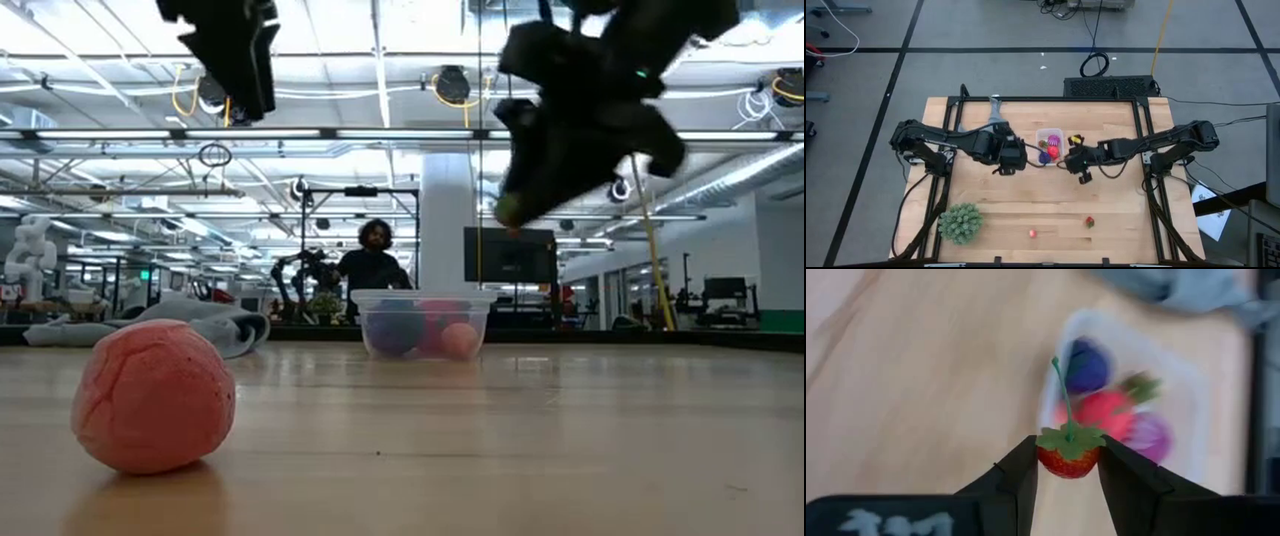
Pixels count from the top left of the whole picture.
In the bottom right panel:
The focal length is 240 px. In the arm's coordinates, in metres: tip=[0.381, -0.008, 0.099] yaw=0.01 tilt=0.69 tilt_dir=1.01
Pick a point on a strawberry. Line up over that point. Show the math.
Strawberry: pixel (1067, 455)
Going straight down, the gripper lands at: (1066, 444)
Gap right in the picture ≈ -0.009 m
Gap up in the picture ≈ -0.005 m
Picture right, in the arm's axes = (cos(yaw), sin(yaw)) = (cos(0.01), sin(0.01)) = (1.000, 0.010)
Picture up, in the arm's axes = (-sin(yaw), cos(yaw)) = (-0.010, 1.000)
Move = gap right × picture right + gap up × picture up = -0.009 × (1.000, 0.010) + (-0.005) × (-0.010, 1.000) = (-0.009, -0.005) m
Goal = tip + move = (0.381, -0.008) + (-0.009, -0.005) = (0.372, -0.013) m
Length of the move = √((-0.009)² + (-0.005)²) = 0.010 m
Lined up already (within 0.02 m)? 0.010 < 0.02, so yes
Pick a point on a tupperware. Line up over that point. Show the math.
Tupperware: pixel (1191, 428)
Going straight down, the gripper lands at: (1066, 444)
Gap right in the picture ≈ 0.249 m
Gap up in the picture ≈ 0.029 m
Picture right, in the arm's axes = (cos(yaw), sin(yaw)) = (cos(0.01), sin(0.01)) = (1.000, 0.010)
Picture up, in the arm's axes = (-sin(yaw), cos(yaw)) = (-0.010, 1.000)
Move = gap right × picture right + gap up × picture up = 0.249 × (1.000, 0.010) + 0.029 × (-0.010, 1.000) = (0.249, 0.031) m
Goal = tip + move = (0.381, -0.008) + (0.249, 0.031) = (0.630, 0.023) m
Length of the move = √(0.249² + 0.031²) = 0.251 m
Lined up already (within 0.02 m)? 0.251 ≥ 0.02, so no
